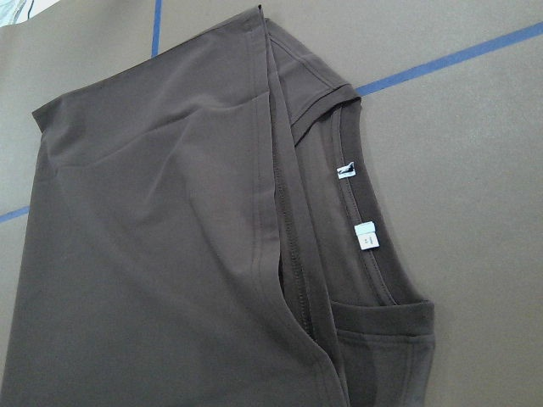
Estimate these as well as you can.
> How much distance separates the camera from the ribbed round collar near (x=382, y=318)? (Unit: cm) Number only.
24.5
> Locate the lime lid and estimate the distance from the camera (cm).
Lime lid not visible.
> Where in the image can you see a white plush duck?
Can't see any white plush duck.
